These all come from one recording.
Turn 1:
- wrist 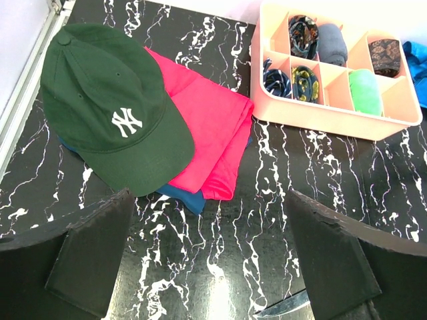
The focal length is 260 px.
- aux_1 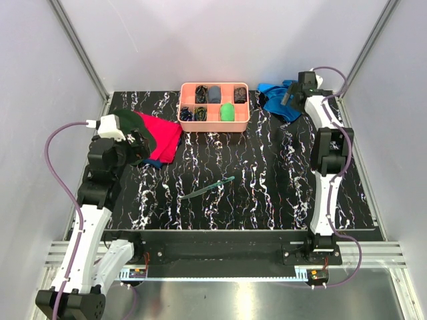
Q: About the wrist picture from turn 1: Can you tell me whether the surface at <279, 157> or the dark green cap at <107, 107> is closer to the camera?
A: dark green cap at <107, 107>
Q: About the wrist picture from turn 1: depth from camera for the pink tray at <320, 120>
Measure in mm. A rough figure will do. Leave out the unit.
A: 465
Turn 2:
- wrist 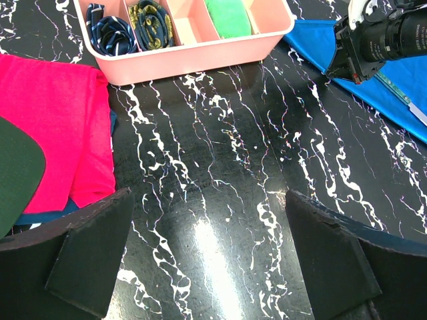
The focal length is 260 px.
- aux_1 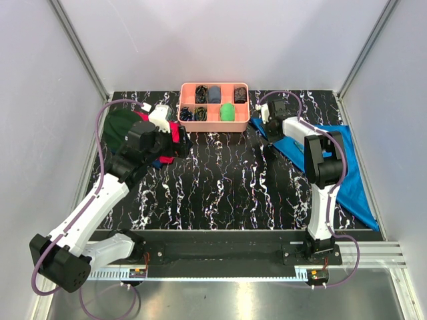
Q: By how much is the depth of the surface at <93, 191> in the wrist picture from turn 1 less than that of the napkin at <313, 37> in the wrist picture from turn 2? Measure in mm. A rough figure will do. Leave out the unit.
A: 125
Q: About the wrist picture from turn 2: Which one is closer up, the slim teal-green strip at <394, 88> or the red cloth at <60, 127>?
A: red cloth
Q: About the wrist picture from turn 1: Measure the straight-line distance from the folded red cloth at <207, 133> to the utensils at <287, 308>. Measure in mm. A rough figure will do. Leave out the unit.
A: 287
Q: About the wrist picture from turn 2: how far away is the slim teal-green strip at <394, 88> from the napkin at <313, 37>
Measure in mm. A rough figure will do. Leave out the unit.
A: 194
